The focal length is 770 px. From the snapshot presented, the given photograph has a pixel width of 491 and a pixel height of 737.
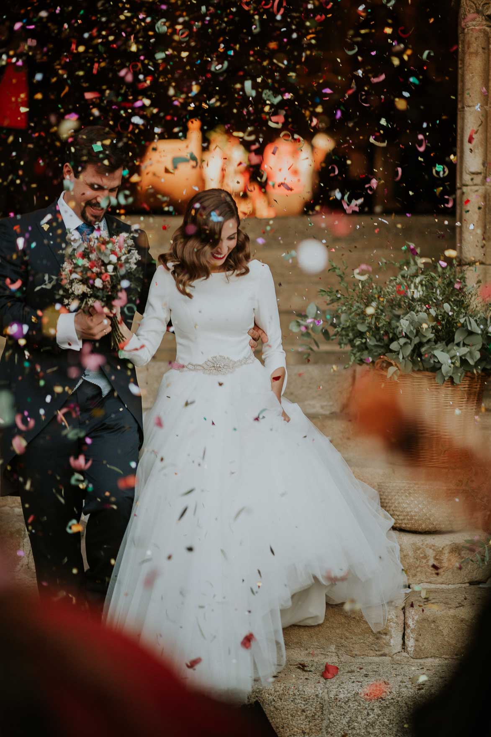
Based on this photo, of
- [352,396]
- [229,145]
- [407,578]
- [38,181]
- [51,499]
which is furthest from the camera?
[229,145]

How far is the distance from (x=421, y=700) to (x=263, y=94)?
5.96 m

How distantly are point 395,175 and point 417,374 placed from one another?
4.82 metres

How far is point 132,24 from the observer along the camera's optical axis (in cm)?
644

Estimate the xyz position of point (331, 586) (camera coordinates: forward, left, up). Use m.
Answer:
(2.72, -0.31, -0.77)

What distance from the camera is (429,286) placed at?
3494mm

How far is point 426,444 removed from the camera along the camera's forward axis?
3424 millimetres

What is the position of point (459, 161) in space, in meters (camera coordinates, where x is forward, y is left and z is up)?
(4.31, -1.20, 1.16)

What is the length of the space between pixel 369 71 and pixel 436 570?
5368 mm

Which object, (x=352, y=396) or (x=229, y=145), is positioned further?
(x=229, y=145)

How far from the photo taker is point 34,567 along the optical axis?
10.7 feet

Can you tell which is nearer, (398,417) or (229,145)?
(398,417)

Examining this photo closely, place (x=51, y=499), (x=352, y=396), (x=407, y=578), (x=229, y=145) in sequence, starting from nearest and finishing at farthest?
(x=51, y=499)
(x=407, y=578)
(x=352, y=396)
(x=229, y=145)

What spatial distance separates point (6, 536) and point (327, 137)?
576 cm

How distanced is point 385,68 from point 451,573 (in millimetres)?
5410

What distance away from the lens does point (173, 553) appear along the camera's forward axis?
251 centimetres

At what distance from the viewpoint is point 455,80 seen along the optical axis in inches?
274

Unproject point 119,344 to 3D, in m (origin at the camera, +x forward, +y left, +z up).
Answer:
(2.64, 0.43, 0.08)

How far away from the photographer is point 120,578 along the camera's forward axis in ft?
8.41

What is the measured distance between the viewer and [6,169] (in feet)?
21.0

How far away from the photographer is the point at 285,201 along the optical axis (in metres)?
7.91

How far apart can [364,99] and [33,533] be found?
6.26 metres

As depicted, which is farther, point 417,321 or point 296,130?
point 296,130
